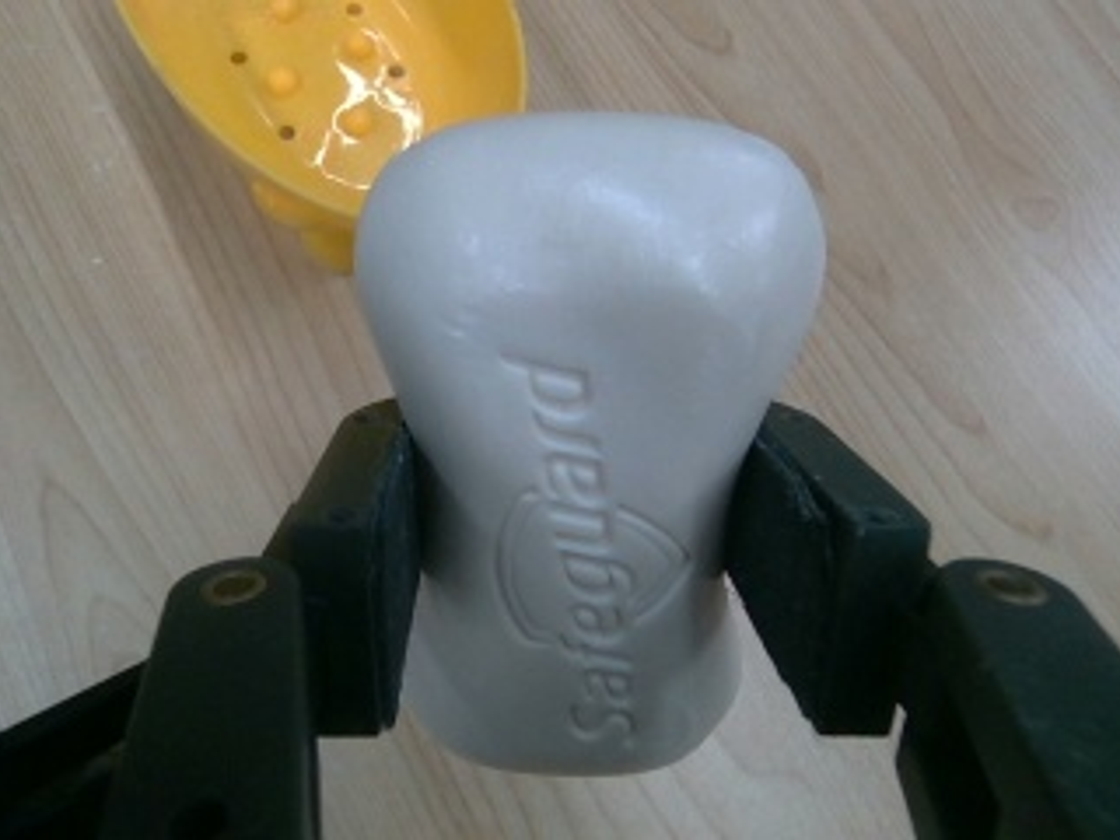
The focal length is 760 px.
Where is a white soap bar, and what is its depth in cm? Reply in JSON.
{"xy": [589, 253], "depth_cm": 7.6}
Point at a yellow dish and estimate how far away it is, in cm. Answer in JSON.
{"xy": [316, 82], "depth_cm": 18.2}
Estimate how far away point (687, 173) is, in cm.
7.7
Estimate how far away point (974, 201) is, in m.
0.227
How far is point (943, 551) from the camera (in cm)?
20.3
